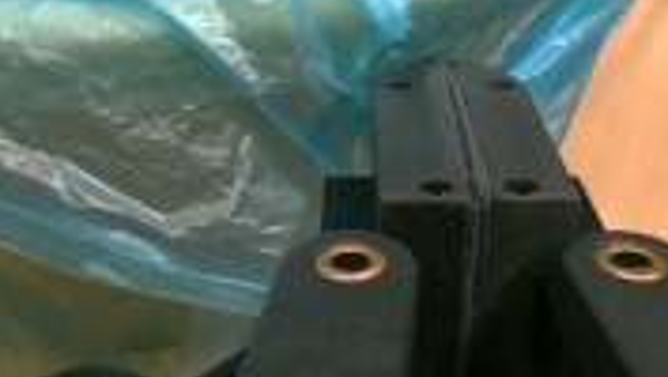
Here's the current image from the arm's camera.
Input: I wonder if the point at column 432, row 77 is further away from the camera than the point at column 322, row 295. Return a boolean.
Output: True
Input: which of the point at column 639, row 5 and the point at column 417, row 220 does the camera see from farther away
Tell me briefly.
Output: The farther one is the point at column 639, row 5.
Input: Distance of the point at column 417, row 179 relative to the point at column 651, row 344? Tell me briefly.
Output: Roughly 0.028 metres.
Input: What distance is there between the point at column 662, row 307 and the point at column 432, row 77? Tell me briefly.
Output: approx 0.050 metres
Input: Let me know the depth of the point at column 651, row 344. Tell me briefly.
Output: Depth: 0.063 metres.
